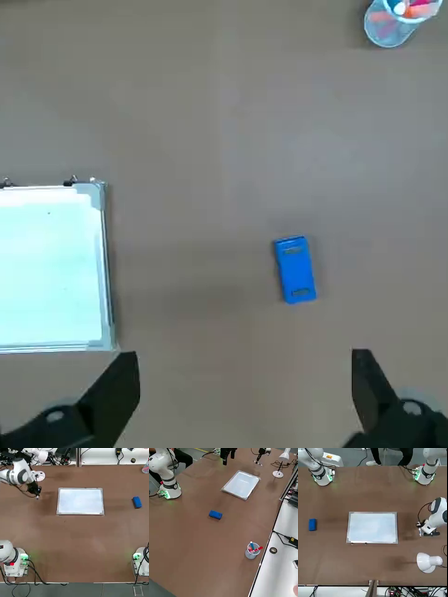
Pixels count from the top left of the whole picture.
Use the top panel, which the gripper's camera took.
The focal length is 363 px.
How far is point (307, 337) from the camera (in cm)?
64.7
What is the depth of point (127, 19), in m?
0.600
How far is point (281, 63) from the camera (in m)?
0.605
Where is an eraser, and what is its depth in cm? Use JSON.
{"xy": [293, 270], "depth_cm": 60.3}
